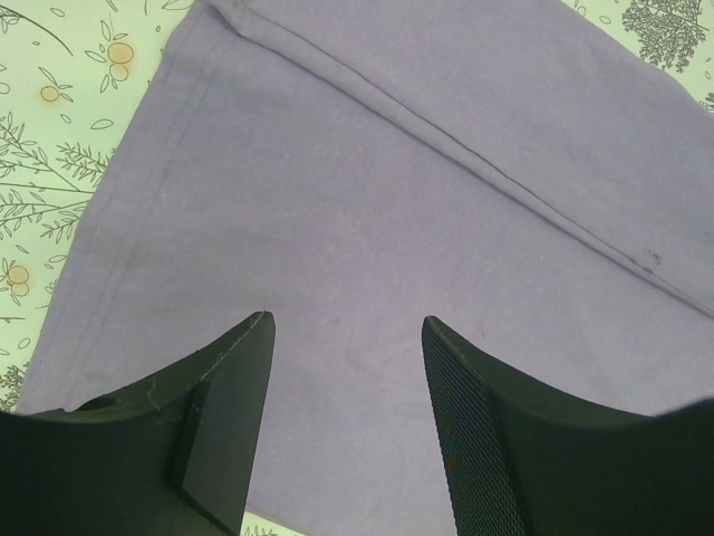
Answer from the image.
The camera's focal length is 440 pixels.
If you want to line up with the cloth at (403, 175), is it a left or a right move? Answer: Right
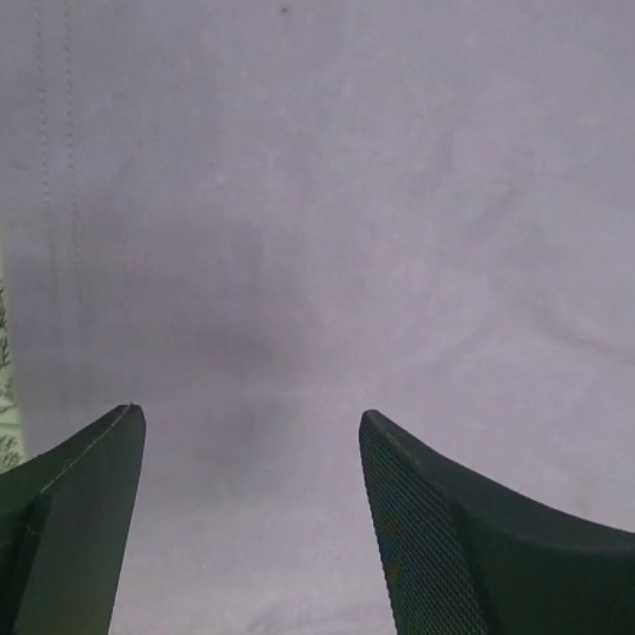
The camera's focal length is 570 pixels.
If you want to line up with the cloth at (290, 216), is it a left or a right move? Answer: Right
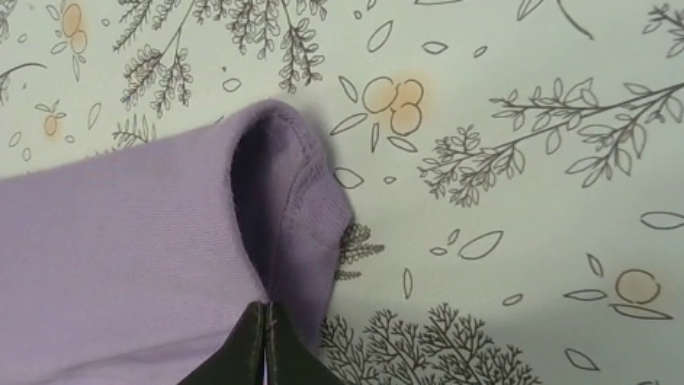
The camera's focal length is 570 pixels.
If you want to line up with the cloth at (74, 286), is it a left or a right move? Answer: Left
